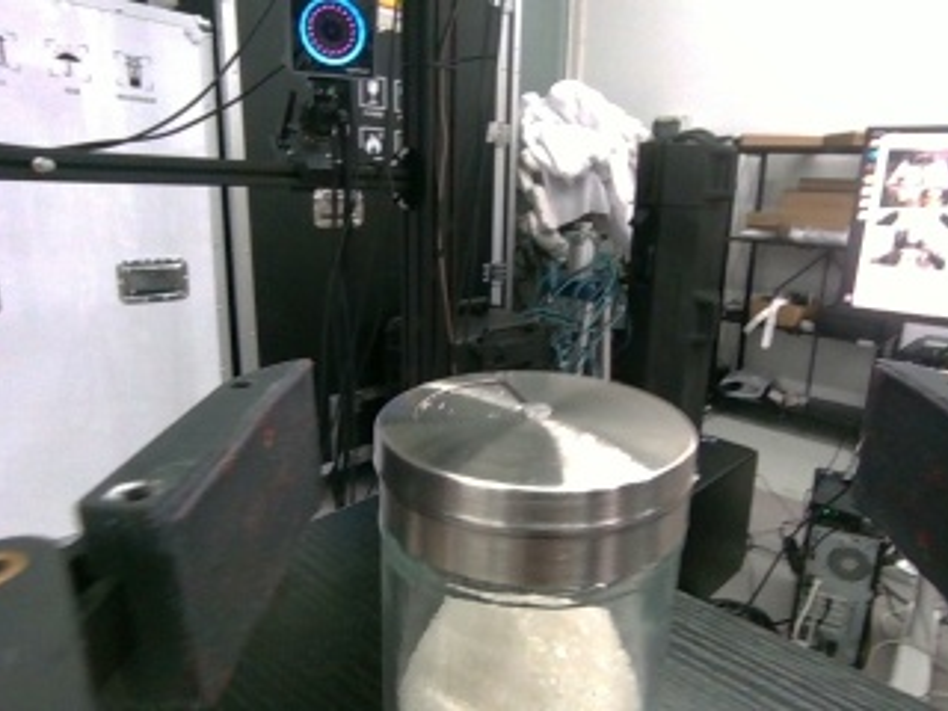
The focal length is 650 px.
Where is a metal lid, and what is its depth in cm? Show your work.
Location: (534, 463)
Opposite edges: (383, 478), (691, 478)
Size in pixels = 691 - 383 = 308 px
Actual size ~ 4.4 cm
Distance from the camera = focal length * actual size / size in pixels = 650 * 4.4 / 308 = 9.3 cm
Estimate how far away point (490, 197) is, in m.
2.384
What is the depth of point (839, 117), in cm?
261.4
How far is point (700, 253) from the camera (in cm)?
221.6
